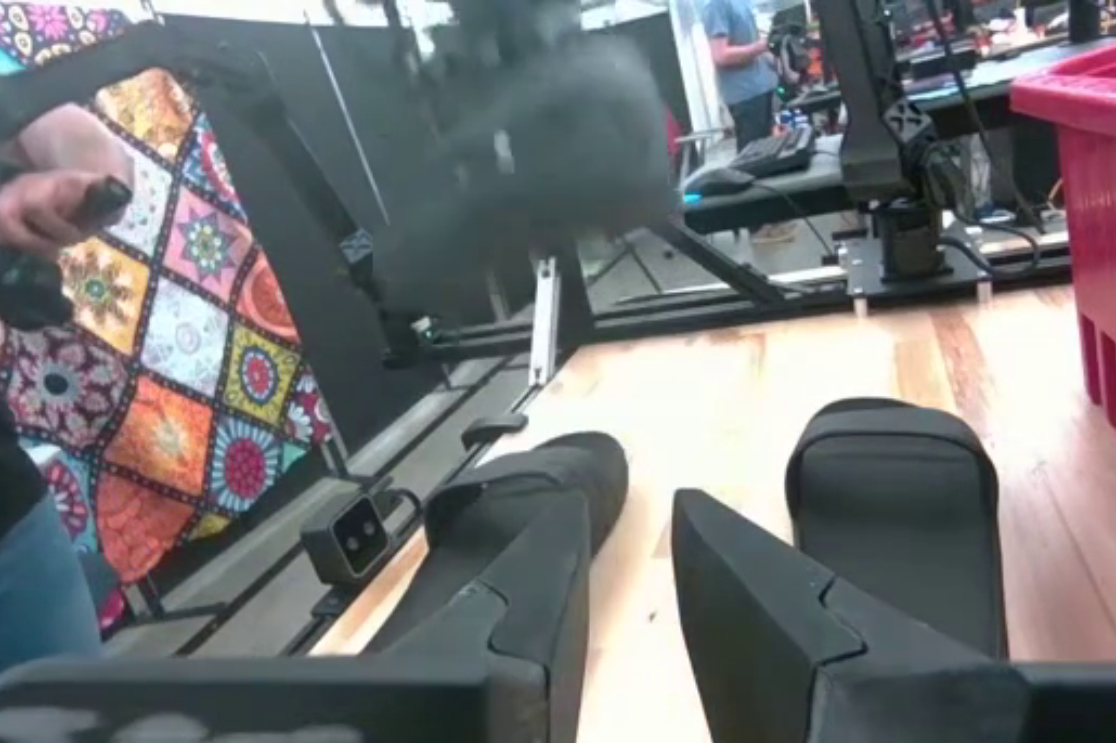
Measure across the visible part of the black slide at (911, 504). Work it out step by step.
Physical span ≈ 10.6 cm
Opposite edges: (798, 444), (999, 551)
Span in the image = √((999 − 798)² + (551 − 444)²) = 228 px
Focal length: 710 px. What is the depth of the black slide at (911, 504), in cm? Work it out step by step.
Depth = focal length × physical span ÷ span in the image = 710 × 10.6 ÷ 228 = 33.0 cm
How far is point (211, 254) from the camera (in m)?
2.26
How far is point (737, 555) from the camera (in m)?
0.08
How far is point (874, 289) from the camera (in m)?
0.68
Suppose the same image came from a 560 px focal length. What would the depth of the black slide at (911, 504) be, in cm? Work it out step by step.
Depth = focal length × physical span ÷ span in the image = 560 × 10.6 ÷ 228 = 26.0 cm
